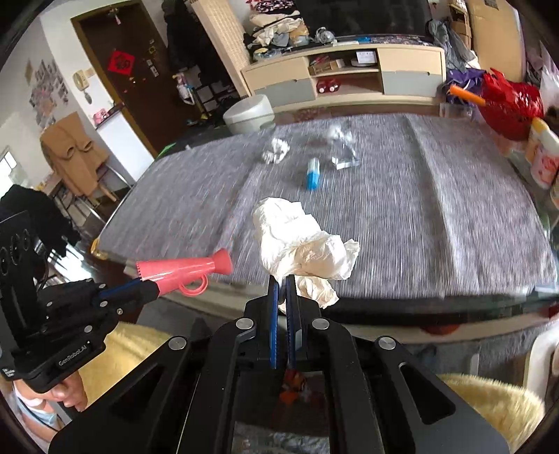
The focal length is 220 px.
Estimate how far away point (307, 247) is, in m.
0.120
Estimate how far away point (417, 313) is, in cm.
17.1
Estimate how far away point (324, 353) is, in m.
0.066
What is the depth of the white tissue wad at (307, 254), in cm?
13.3
